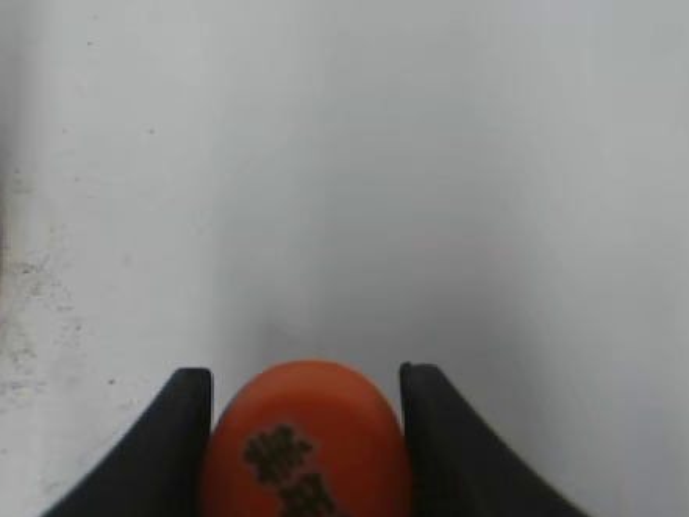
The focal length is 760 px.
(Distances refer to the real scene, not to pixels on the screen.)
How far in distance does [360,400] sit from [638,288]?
0.101 meters

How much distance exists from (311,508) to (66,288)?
105 millimetres

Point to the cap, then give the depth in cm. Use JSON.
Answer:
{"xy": [308, 477], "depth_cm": 9.8}

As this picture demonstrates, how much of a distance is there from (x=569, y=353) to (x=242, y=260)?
7.8 cm

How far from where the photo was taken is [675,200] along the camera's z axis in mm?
183

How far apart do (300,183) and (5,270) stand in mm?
73

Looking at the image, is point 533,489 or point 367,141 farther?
point 367,141

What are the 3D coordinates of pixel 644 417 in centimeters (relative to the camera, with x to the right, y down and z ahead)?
(6.6, 3.5, 17.2)

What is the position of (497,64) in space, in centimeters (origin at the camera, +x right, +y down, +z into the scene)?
(3.7, -4.7, 19.1)

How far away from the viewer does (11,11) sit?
0.195 m

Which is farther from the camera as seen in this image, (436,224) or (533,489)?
(436,224)

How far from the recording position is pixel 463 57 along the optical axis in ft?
0.627

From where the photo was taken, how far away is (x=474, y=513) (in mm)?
79

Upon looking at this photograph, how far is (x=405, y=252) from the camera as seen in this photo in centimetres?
18.1

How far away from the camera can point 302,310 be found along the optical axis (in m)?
0.178

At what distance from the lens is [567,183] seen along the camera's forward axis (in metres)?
0.184

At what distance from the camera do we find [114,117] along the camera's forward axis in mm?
189
